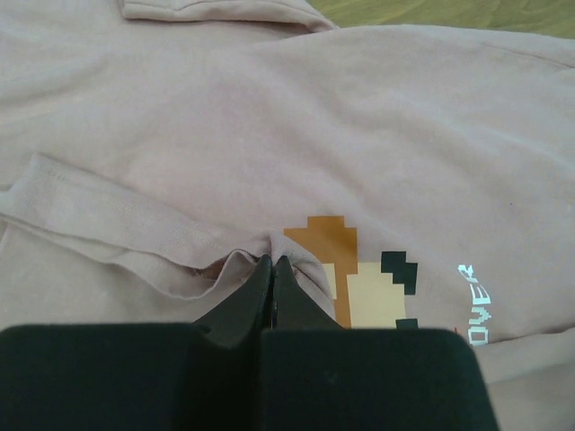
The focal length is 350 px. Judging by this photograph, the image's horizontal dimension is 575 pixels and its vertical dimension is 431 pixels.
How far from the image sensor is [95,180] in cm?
18.3

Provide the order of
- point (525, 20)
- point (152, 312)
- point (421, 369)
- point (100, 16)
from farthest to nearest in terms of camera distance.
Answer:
1. point (525, 20)
2. point (100, 16)
3. point (152, 312)
4. point (421, 369)

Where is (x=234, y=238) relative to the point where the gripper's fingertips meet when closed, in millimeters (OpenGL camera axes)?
(-23, 9, -40)

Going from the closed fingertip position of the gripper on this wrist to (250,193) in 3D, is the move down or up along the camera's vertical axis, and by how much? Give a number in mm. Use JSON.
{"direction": "up", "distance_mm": 34}

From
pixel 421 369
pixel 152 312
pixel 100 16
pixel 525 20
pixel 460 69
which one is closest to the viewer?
pixel 421 369

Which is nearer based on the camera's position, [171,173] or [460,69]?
[171,173]

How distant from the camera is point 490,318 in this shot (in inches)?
8.56

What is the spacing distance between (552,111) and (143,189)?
29.5 centimetres

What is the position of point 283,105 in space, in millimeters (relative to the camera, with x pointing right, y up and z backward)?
(-4, 70, -215)

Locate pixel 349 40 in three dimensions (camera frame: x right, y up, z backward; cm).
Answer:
(4.0, 11.9, -23.3)

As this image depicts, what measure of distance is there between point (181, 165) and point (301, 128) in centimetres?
7.5

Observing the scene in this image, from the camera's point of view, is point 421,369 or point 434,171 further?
point 434,171

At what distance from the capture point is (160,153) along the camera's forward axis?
194 millimetres

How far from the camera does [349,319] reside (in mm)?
199

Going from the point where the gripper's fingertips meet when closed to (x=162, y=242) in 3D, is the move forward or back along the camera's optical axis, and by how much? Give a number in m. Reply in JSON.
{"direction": "forward", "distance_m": 0.031}

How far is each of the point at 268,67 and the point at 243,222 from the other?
99 mm

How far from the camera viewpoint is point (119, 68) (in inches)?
7.74

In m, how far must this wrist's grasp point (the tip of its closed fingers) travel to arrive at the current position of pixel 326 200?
0.071

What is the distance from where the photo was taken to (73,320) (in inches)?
6.70

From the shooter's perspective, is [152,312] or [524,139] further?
[524,139]

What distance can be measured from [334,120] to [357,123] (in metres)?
0.015

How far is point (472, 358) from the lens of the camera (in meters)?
0.032

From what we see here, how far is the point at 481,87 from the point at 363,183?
125mm

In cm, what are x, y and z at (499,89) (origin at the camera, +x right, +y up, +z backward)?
(15.4, 9.6, -25.6)

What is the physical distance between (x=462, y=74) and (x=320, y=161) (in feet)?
0.433

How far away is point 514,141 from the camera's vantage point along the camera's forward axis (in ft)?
0.814

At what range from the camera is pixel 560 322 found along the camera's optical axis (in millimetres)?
230
